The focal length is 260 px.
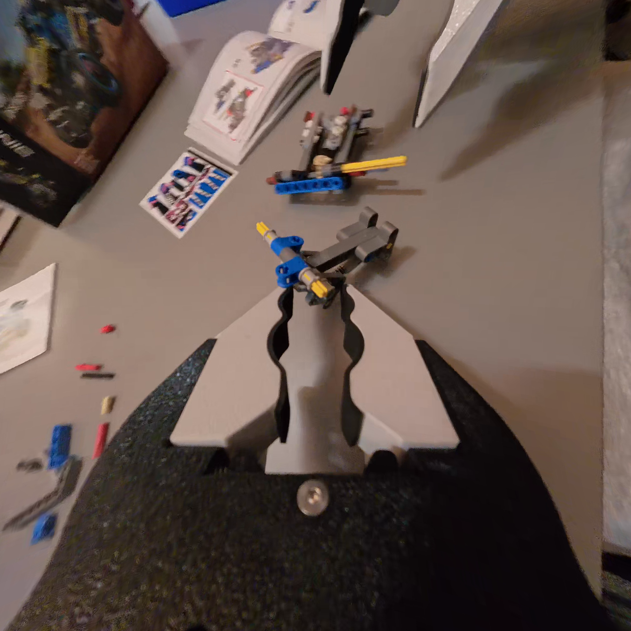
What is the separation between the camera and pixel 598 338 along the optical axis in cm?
12.3

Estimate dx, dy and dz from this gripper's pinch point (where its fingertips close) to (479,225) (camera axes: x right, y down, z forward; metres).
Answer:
(0.098, -0.039, 0.005)

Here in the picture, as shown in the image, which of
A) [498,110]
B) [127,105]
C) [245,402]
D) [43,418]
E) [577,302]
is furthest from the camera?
[127,105]

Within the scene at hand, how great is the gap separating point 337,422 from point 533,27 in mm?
304

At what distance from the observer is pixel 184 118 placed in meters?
0.299

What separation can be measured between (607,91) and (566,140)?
88mm

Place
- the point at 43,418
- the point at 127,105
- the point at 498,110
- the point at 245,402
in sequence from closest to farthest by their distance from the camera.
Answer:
the point at 245,402, the point at 498,110, the point at 43,418, the point at 127,105

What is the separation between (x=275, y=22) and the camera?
0.920 feet

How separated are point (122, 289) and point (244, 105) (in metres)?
0.203

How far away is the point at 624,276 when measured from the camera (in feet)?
0.533

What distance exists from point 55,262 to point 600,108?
47.3 centimetres

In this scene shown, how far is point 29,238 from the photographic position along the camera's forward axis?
0.321m

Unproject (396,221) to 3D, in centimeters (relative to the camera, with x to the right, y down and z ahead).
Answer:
(5.4, -6.3, 17.5)

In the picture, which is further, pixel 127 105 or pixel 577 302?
pixel 127 105

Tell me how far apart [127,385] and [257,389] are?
0.182 metres

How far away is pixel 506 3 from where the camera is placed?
0.108 m

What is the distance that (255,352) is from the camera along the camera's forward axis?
0.294ft

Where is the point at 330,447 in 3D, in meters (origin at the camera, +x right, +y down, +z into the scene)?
(0.008, 0.072, 0.145)

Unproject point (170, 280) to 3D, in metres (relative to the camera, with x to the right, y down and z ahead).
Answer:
(-0.123, -0.030, 0.224)

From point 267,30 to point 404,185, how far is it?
289mm

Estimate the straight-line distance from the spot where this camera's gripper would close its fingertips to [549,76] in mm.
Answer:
210

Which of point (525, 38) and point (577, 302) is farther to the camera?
point (525, 38)

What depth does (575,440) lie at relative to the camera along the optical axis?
0.115 m

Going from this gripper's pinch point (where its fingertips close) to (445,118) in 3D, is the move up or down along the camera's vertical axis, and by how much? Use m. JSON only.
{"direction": "up", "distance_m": 0.126}

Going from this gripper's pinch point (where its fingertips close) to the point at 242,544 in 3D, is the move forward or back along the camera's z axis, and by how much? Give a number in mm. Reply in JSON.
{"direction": "back", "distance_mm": 109}

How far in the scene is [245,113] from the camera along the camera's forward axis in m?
0.244

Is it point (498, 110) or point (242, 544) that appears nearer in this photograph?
point (242, 544)
